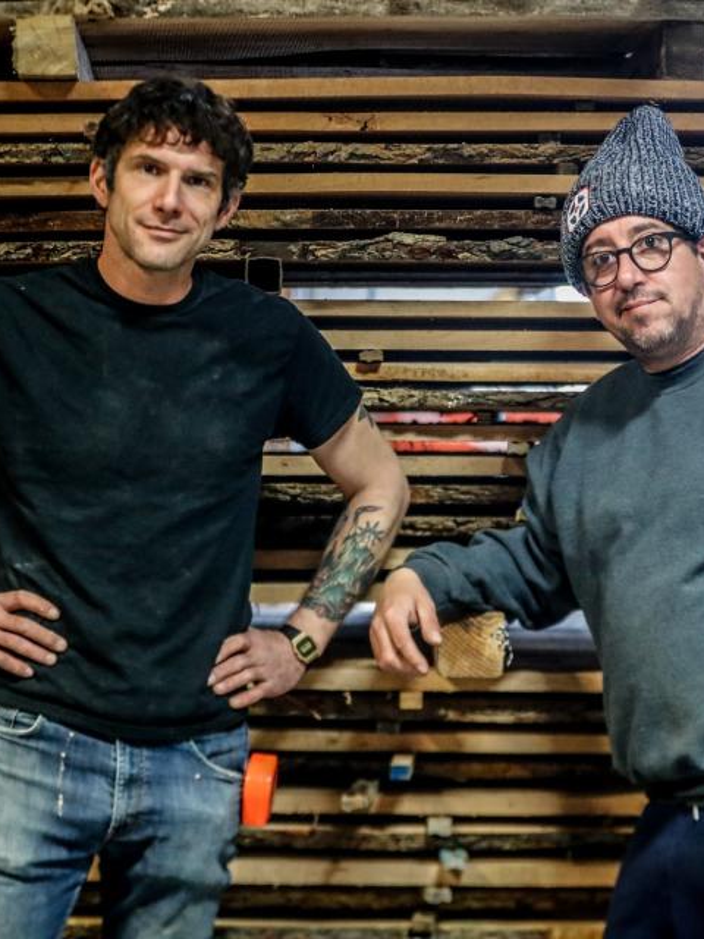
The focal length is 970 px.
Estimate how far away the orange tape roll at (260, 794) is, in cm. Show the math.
Endpoints: (265, 752), (252, 828)
Physical size ≈ 18.1 cm
Apparent size = √((265 - 252)² + (828 - 752)²) = 77 px
Distance = focal length · physical size / apparent size = 970 · 18.1 / 77 = 228.0 cm
